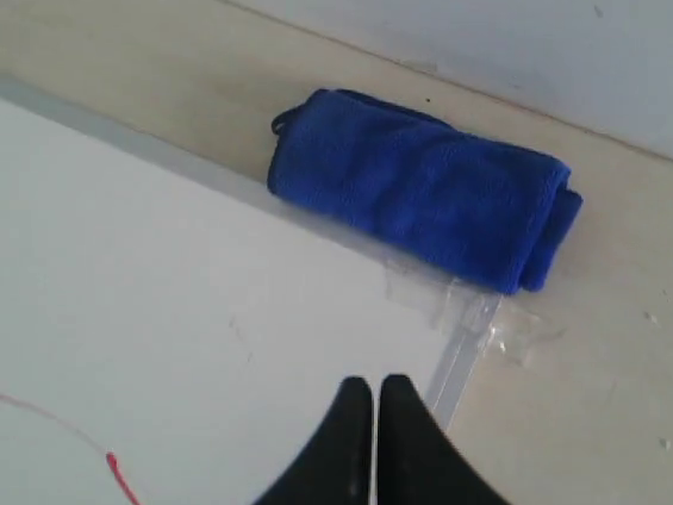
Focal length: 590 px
**how far is the hand from the blue cloth @ (423, 189) at the finger tips
Roughly is fine.**
The straight-line distance between the gripper tips and the blue cloth @ (423, 189) is 7 inches.

